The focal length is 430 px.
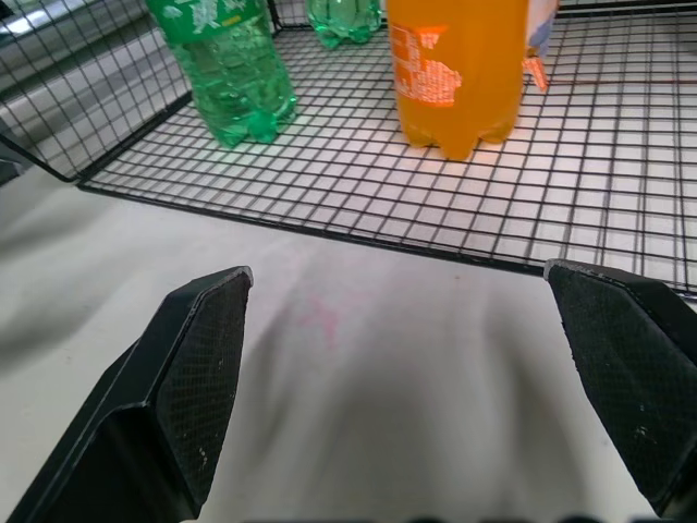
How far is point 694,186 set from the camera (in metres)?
0.17

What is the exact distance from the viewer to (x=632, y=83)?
237 millimetres

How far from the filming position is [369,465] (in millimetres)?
121

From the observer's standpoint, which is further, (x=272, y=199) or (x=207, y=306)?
(x=272, y=199)

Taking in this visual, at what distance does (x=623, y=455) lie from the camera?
75mm

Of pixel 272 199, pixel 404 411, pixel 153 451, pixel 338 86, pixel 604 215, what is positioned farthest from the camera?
pixel 338 86

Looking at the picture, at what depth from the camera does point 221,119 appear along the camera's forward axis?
0.26 m

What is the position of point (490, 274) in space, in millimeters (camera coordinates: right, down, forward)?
(56, 5, 163)

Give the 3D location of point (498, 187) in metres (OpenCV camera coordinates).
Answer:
(0.072, -0.033, 0.199)

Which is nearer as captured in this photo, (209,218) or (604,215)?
(604,215)

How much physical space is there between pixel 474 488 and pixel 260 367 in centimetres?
7.8

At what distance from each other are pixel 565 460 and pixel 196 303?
102mm

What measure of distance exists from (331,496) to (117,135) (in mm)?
313

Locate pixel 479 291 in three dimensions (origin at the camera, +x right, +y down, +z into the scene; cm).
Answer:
(5.0, 1.2, 15.8)

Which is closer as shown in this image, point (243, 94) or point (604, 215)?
point (604, 215)

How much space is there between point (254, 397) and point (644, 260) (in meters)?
0.15

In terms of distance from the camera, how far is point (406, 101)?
8.55 inches

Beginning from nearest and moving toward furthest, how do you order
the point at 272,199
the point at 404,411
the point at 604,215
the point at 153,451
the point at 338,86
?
1. the point at 153,451
2. the point at 404,411
3. the point at 604,215
4. the point at 272,199
5. the point at 338,86

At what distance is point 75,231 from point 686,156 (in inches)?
12.36

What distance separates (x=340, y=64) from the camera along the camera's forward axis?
0.34 m

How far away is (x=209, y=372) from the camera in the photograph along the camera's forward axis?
76mm

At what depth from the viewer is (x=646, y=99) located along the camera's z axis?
0.23m

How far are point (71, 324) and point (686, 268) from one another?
24.6 centimetres
